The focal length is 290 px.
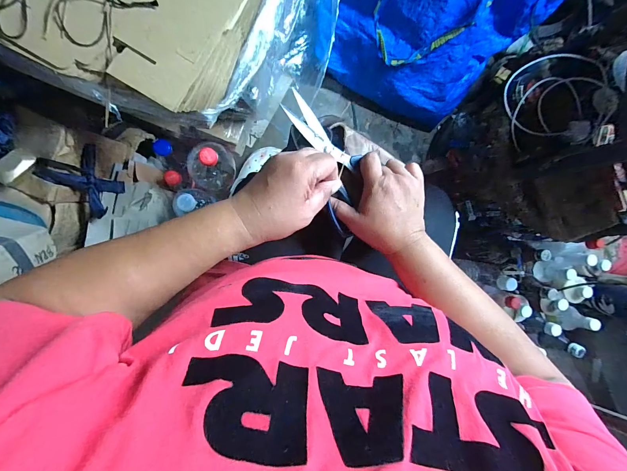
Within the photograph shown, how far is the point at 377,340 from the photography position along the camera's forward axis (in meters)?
0.21

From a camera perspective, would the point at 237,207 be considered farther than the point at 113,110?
No

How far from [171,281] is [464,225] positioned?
0.83 meters

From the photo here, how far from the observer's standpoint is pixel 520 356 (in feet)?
0.94

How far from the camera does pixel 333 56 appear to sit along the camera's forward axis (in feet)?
2.43

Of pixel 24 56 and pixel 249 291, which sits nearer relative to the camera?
pixel 249 291

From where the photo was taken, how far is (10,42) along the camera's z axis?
1.001ft

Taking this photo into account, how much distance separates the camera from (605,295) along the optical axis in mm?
797

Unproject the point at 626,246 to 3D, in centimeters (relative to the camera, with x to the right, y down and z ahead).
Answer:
(100.9, 3.5, 94.9)

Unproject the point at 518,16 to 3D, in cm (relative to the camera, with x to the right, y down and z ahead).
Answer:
(43.0, -45.9, 62.4)

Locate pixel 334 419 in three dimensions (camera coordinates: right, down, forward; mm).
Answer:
(12, 103, 161)

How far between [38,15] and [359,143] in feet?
1.23

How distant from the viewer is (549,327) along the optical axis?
766 millimetres

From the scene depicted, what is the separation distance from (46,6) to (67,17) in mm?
21

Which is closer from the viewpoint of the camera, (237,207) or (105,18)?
(237,207)

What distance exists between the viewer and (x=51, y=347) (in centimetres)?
15.0

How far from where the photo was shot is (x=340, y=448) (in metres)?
0.15

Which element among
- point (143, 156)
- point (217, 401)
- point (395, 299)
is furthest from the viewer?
point (143, 156)

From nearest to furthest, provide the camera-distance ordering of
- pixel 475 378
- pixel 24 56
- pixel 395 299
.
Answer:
pixel 475 378
pixel 395 299
pixel 24 56

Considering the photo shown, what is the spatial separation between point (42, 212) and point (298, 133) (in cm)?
38.9

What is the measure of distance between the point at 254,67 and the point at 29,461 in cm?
42.2

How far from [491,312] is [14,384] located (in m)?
0.37

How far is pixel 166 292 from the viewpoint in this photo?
0.26 meters
